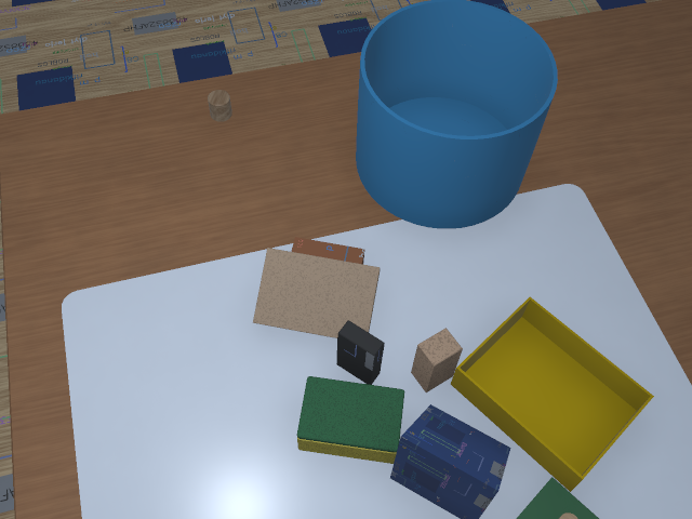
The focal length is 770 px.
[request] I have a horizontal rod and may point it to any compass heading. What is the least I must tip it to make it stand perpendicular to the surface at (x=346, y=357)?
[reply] 0°.
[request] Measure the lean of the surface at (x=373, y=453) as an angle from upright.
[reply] 1°.
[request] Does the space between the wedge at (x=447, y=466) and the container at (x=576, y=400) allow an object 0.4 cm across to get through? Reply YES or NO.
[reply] YES.
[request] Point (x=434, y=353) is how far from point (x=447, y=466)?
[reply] 12.6 cm.
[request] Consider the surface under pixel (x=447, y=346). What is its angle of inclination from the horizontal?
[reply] 0°.
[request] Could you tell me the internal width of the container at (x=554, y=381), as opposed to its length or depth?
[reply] 10.8 cm.
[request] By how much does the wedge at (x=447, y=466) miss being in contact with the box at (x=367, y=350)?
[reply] 5.9 cm.
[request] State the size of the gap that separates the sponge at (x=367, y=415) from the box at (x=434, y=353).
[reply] 2.9 cm.
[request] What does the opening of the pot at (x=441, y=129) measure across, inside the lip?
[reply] 19.5 cm.
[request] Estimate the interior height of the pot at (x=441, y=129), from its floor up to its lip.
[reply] 14.6 cm.
